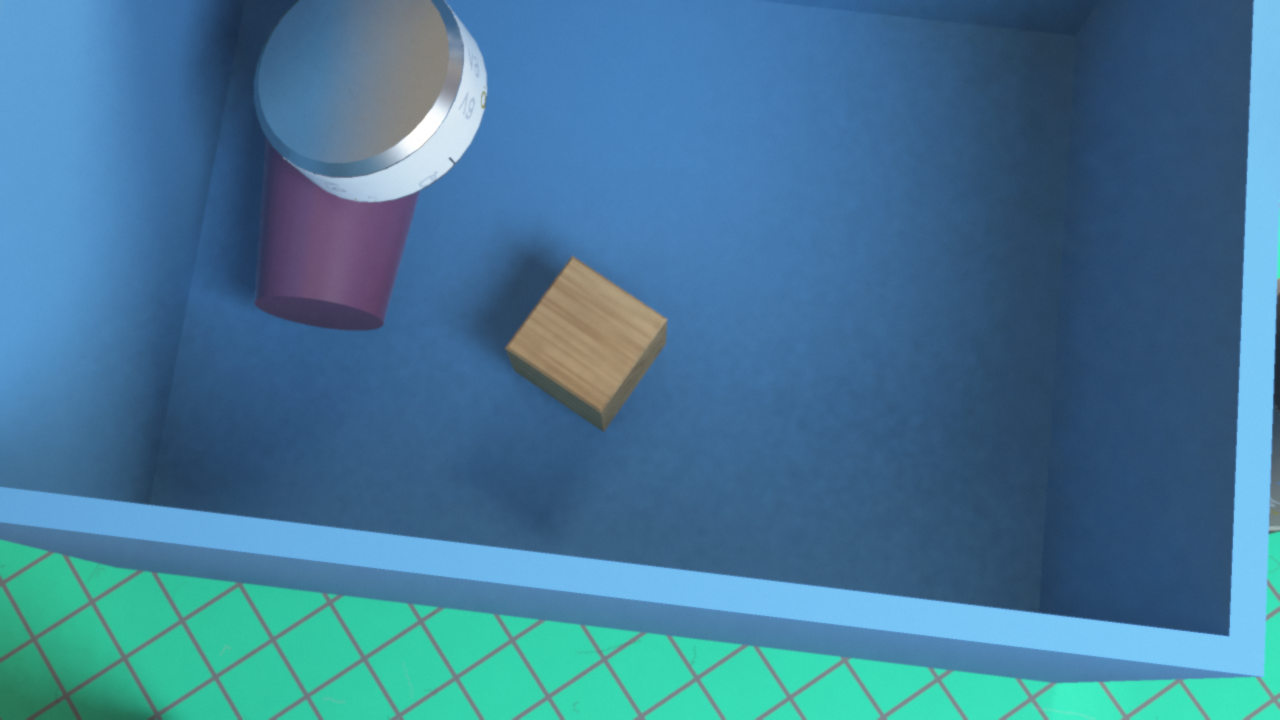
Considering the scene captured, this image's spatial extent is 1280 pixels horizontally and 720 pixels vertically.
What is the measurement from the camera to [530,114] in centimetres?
69.2

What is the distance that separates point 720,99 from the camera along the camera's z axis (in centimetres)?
69.3

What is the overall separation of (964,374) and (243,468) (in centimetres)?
31.4

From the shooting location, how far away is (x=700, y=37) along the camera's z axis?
2.295 feet

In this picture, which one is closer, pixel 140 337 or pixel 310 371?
pixel 140 337

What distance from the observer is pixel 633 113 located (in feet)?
2.270

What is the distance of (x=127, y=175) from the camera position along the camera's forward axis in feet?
1.924

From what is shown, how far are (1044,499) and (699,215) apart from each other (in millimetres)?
194

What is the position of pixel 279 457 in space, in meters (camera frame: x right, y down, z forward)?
(-0.155, 0.042, 0.659)

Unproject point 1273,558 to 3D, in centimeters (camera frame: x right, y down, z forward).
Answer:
(26.9, 8.4, 65.1)

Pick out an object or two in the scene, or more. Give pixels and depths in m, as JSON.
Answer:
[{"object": "can", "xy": [370, 94], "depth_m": 0.568}]

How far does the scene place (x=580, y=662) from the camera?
2.108ft

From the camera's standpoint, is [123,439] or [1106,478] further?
[123,439]

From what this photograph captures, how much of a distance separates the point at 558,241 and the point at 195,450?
0.181m

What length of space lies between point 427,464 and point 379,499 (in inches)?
0.99

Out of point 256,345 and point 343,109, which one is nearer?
point 343,109

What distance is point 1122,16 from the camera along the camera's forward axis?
62.2 centimetres

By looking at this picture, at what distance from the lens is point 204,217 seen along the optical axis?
0.682 meters
